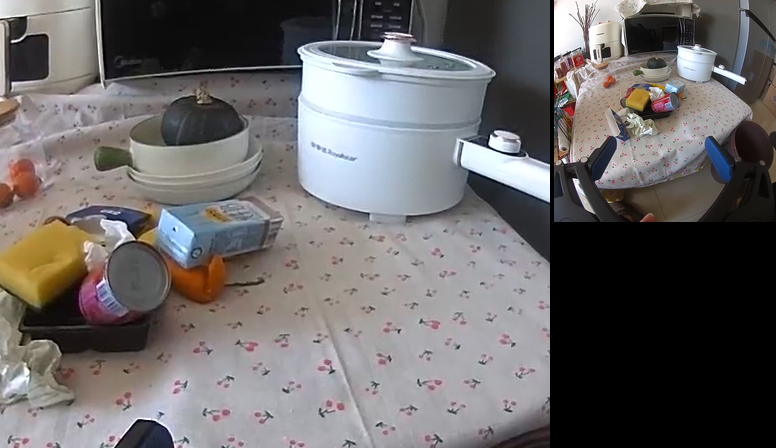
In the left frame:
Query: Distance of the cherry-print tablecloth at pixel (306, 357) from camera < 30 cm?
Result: no
